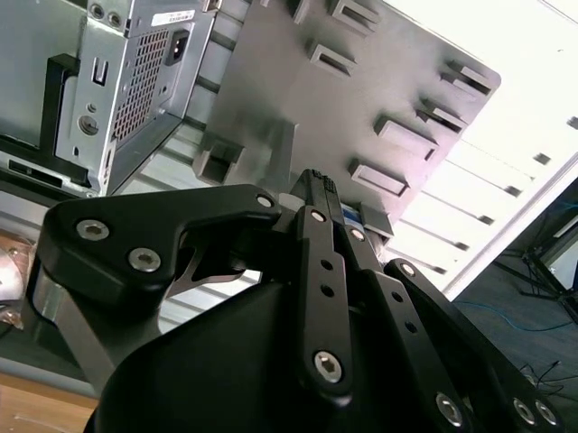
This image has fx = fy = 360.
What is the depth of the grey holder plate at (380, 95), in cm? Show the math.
True size ≈ 21.0 cm
Edges: (225, 74), (464, 129)
Apparent size = sqrt((464 - 225)^2 + (129 - 74)^2) = 245 px
Depth = focal length * true size / apparent size = 360 * 21.0 / 245 = 30.9 cm
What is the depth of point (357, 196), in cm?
36.3
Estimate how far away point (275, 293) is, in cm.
8.7
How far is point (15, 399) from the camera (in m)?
0.784
